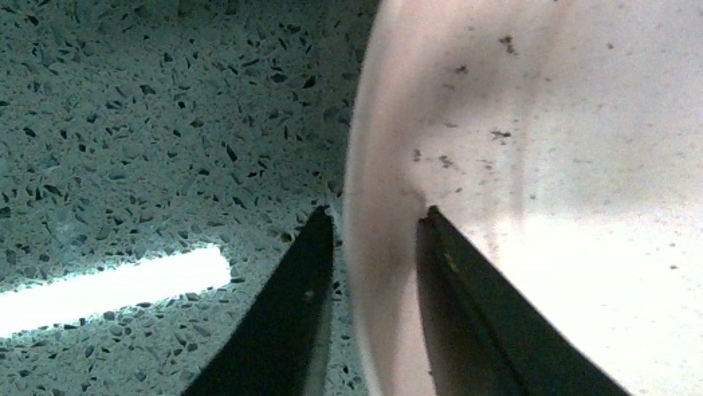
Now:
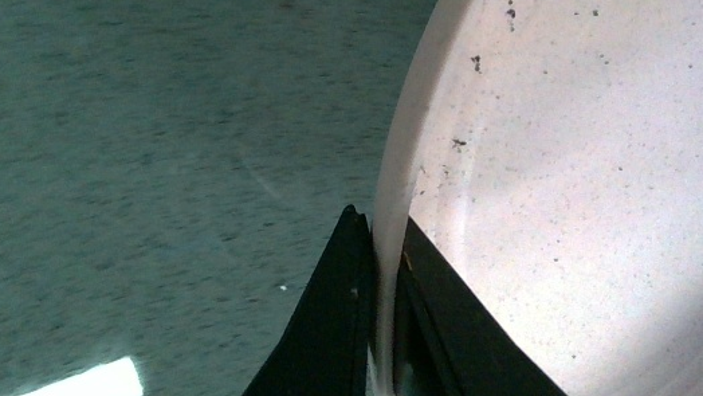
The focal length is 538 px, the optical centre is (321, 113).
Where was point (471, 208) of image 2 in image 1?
moved
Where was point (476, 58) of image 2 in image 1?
moved
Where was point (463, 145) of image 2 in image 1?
moved
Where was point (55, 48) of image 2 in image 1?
out of view
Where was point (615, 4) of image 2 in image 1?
moved
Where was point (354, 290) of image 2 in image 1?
on the gripper
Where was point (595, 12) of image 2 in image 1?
moved
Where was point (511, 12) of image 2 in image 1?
moved
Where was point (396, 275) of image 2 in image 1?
on the gripper
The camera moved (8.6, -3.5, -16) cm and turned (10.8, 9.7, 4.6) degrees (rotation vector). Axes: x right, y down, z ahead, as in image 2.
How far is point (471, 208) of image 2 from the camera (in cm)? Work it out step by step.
Same point in image 1: it moved, so can't triangulate
Depth ≈ 11.7 cm
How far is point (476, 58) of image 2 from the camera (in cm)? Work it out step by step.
Same point in image 1: it moved, so can't triangulate
Depth ≈ 10.6 cm
